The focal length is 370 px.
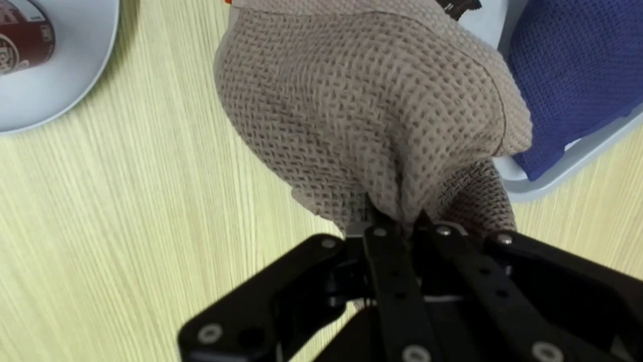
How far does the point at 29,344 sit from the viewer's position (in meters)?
0.43

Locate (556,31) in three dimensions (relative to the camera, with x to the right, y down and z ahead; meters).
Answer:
(0.195, -0.126, 0.310)

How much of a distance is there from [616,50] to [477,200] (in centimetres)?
27.9

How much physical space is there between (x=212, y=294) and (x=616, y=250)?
49.5cm

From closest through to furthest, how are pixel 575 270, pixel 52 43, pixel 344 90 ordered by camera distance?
pixel 575 270
pixel 344 90
pixel 52 43

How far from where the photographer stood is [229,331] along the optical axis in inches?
3.38

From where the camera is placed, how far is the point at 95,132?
0.34 m

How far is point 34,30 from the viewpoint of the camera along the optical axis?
10.68 inches

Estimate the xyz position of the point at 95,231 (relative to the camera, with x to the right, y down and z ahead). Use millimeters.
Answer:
(-235, 51, 379)

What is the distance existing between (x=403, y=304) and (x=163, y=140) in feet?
1.04

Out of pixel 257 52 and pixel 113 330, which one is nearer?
pixel 257 52

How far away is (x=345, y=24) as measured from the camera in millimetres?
140

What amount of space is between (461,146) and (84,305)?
453 mm

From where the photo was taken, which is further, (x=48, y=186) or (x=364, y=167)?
(x=48, y=186)

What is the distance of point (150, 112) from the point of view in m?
0.34

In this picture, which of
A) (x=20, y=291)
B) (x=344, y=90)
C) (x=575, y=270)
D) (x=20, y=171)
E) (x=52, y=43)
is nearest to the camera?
(x=575, y=270)

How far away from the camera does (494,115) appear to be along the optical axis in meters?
0.13

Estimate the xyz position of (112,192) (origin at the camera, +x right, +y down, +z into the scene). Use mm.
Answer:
(-209, 11, 364)

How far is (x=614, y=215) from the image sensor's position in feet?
1.43

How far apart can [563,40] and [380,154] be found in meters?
0.28

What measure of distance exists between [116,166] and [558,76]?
16.35 inches

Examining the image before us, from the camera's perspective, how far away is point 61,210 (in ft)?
1.20

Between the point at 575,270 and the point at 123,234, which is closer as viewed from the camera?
the point at 575,270
